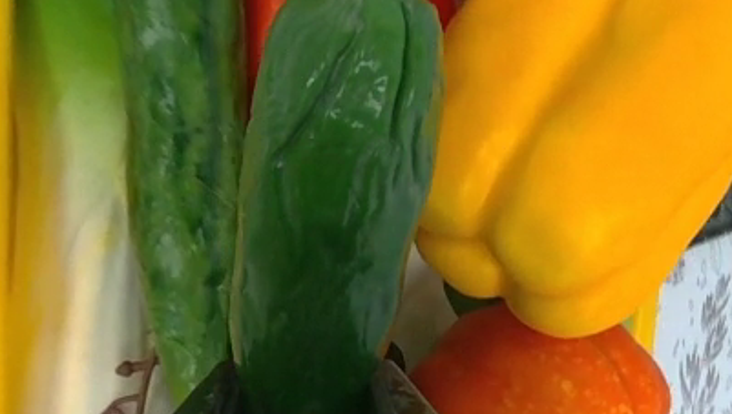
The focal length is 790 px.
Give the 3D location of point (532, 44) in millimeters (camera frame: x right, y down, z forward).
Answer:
(33, -33, 167)

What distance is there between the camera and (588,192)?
0.521 feet

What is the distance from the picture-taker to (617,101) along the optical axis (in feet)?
0.528

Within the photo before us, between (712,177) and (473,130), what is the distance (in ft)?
0.178

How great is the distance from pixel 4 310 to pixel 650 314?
22.8 centimetres

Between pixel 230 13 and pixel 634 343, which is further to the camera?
pixel 634 343

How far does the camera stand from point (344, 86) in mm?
100

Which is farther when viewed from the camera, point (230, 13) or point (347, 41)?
point (230, 13)

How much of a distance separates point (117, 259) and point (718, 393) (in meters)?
0.372

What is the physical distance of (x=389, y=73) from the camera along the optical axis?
0.331 ft

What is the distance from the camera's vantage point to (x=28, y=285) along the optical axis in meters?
0.188

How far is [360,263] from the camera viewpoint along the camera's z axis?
0.109m

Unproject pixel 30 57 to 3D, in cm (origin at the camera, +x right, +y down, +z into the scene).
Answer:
(-7.9, -3.5, 18.2)

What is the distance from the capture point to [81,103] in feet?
0.607

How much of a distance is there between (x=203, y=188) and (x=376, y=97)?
0.077 meters

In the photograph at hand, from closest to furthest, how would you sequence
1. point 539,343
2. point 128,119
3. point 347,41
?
point 347,41, point 128,119, point 539,343

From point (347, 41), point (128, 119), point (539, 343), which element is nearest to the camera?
point (347, 41)

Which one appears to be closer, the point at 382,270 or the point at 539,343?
the point at 382,270

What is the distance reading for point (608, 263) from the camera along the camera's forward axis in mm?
164

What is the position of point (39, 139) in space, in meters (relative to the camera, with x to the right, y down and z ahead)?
(-0.079, -0.016, 0.187)

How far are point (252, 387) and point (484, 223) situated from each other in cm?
6.8

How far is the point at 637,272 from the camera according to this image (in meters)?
0.174

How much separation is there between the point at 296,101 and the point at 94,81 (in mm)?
100
